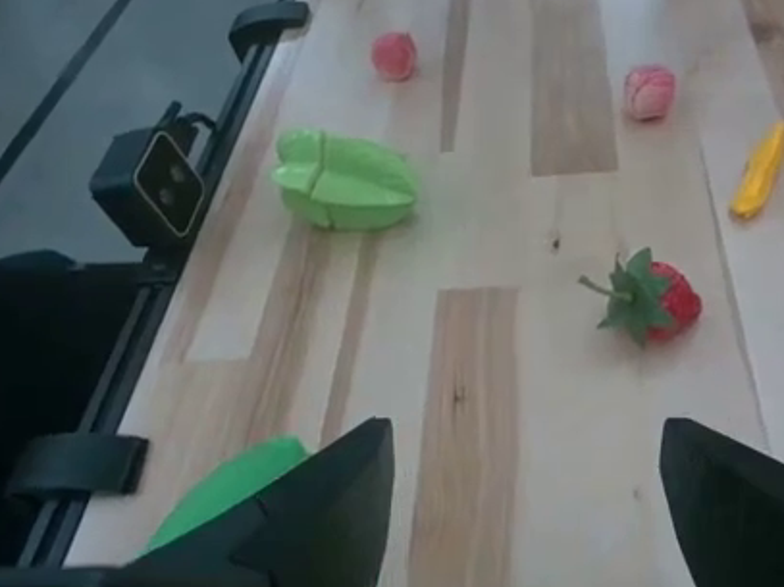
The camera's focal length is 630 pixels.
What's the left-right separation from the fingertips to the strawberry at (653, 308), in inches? 2.4 in to the right
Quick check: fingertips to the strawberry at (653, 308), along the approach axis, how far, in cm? 13.8 cm
